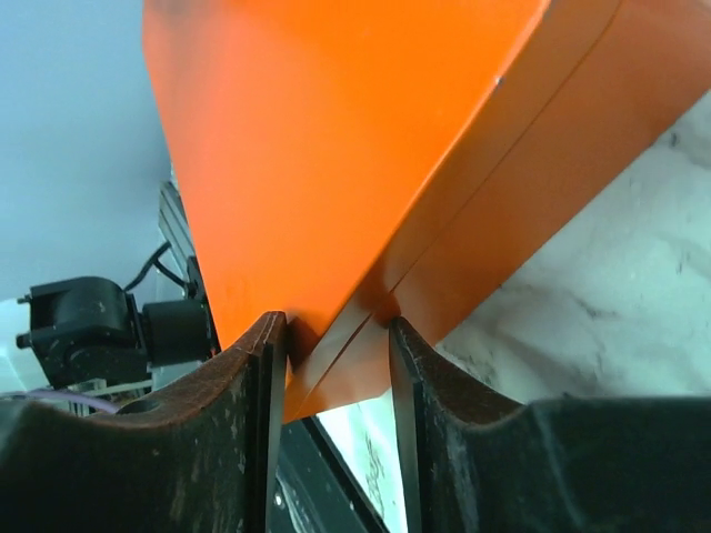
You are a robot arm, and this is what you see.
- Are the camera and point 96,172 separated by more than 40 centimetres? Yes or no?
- Yes
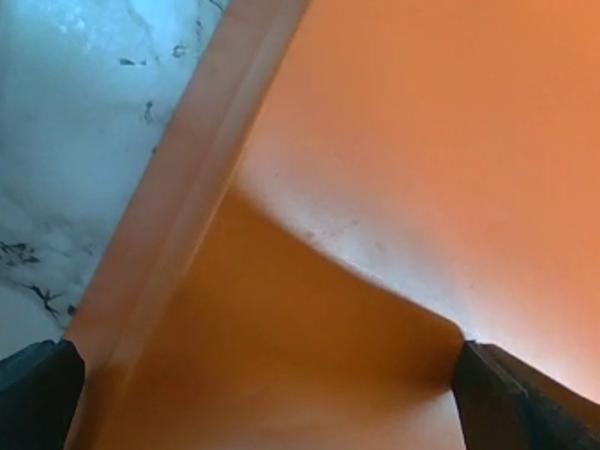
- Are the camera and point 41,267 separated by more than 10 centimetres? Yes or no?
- Yes
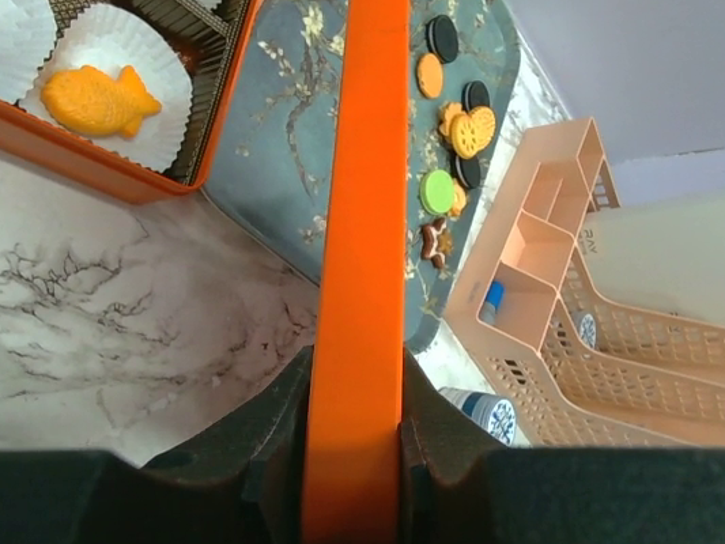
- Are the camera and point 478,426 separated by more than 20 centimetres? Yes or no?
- No
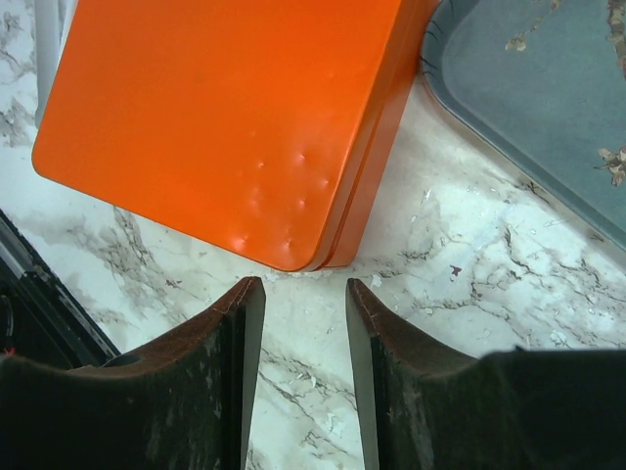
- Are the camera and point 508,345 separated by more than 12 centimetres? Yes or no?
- Yes
